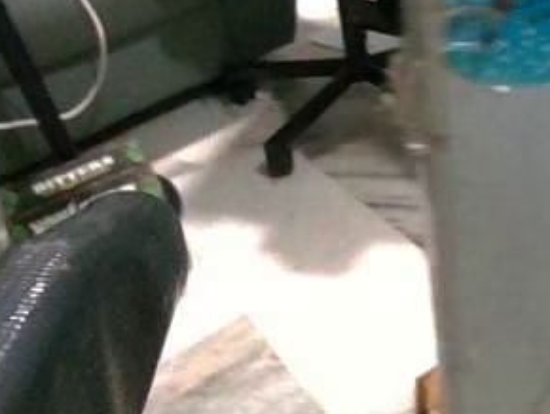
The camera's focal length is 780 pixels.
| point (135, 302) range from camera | 0.086 meters |
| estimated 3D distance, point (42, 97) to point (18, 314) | 1.199 meters |
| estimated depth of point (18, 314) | 0.071 meters |
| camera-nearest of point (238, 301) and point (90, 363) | Point (90, 363) |
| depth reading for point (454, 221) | 0.351 meters |
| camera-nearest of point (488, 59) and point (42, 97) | Point (488, 59) |
